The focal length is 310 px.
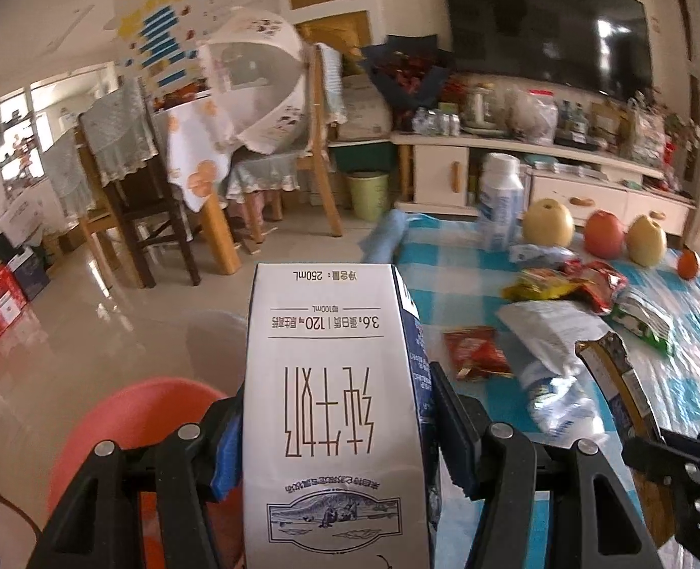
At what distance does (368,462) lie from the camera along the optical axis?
0.231ft

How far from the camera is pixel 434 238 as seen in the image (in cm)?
44.1

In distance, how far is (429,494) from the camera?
0.218 ft

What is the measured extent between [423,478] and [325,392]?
3.6 centimetres

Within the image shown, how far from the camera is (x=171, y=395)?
0.663ft

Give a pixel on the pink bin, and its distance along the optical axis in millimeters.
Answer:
(112, 432), 187 millimeters

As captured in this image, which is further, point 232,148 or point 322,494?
point 232,148

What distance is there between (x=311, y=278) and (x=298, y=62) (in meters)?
1.254

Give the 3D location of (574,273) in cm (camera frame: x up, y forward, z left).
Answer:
(1.4, 28.3, -25.2)

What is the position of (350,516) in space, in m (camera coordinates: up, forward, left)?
(-0.058, 0.062, 0.000)

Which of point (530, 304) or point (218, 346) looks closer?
point (530, 304)

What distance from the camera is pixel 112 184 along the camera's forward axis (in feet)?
3.303

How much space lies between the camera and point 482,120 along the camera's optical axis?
1.128 meters

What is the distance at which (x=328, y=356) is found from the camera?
8.8 centimetres

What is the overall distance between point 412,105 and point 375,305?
1387 mm

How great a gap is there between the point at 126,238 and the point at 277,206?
0.857 m

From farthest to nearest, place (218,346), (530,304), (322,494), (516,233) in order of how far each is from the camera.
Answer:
1. (516,233)
2. (218,346)
3. (530,304)
4. (322,494)

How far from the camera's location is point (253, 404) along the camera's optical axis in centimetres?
7.7
